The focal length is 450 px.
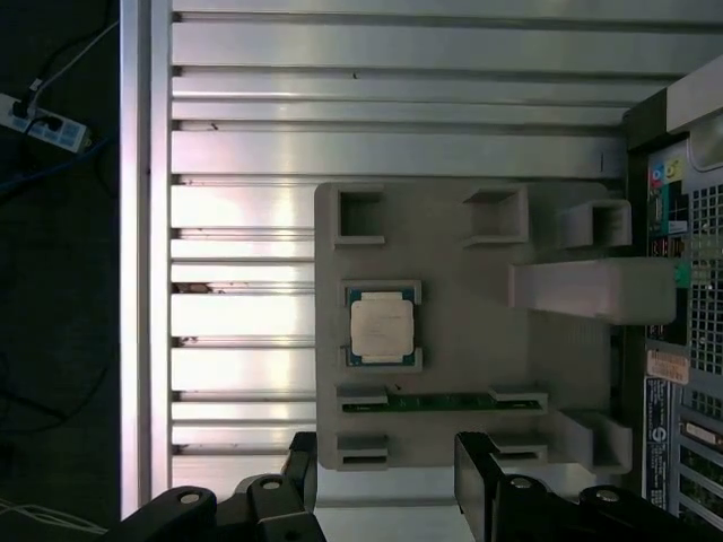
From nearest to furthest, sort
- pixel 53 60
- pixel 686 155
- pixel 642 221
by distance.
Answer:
pixel 686 155 → pixel 642 221 → pixel 53 60

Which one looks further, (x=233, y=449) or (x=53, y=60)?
(x=53, y=60)

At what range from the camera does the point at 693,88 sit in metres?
0.257

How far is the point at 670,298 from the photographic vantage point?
0.188 metres

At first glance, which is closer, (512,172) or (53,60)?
(512,172)

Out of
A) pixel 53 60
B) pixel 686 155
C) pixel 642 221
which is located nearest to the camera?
pixel 686 155

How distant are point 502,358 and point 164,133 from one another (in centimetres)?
29.6

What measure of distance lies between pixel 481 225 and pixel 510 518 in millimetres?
249

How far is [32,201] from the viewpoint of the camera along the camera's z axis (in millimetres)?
1113

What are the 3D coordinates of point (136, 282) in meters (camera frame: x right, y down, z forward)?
(-0.162, 0.004, 0.322)

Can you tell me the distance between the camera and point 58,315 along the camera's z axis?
1120 millimetres

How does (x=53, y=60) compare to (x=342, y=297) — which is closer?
(x=342, y=297)

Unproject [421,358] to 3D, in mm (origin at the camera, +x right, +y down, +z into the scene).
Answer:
(43, 56, 312)

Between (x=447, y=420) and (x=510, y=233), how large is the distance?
0.463 ft

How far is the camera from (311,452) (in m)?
0.137

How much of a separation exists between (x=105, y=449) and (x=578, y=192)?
1.247m

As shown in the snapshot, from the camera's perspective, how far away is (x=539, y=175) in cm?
33.2

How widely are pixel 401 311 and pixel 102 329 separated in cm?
106.6

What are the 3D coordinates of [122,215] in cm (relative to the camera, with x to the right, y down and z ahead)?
(-17.2, -4.5, 32.3)

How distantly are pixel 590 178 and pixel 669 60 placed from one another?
0.354 feet

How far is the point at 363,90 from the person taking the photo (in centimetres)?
32.9

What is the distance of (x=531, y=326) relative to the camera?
327mm

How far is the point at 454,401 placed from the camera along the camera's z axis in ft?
1.048
